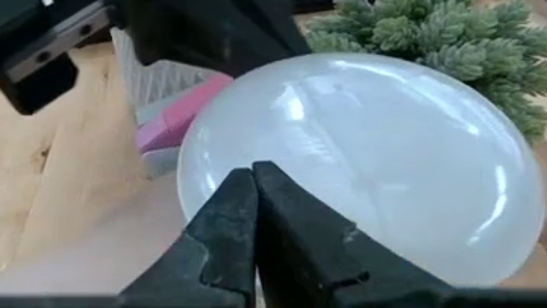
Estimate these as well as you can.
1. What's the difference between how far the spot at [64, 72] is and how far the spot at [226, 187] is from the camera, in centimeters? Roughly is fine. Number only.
11
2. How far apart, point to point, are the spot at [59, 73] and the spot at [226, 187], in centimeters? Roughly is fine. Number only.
14
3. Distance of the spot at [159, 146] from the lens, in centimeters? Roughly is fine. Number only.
35
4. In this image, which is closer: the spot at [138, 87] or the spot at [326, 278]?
spot at [326, 278]
